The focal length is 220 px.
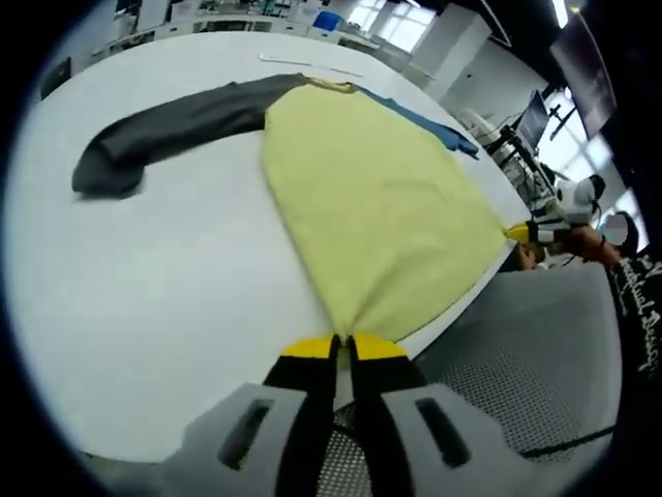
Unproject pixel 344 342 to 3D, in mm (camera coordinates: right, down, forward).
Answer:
(3, 60, 126)

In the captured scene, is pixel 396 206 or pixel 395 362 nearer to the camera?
pixel 395 362

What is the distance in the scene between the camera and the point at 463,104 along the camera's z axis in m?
3.330

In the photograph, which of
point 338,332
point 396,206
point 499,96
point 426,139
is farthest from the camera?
point 499,96

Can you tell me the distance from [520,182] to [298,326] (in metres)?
2.309

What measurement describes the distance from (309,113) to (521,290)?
13.96 inches

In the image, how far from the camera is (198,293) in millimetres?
109

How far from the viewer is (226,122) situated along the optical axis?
0.186 m

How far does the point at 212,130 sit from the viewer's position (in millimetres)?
175

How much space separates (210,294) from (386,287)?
0.393 ft

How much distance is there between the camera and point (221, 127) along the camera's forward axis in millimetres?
181

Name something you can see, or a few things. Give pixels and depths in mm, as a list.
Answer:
- garment [378, 213]: 189 mm
- white table [155, 281]: 99 mm

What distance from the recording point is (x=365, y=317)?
0.139m

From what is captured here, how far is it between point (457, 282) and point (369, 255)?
10.5 centimetres

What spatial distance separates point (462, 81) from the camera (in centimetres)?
309.3

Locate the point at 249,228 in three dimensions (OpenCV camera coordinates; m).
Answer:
(-0.064, -0.012, 0.145)

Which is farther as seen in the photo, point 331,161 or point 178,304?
point 331,161

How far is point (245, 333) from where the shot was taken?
0.109m
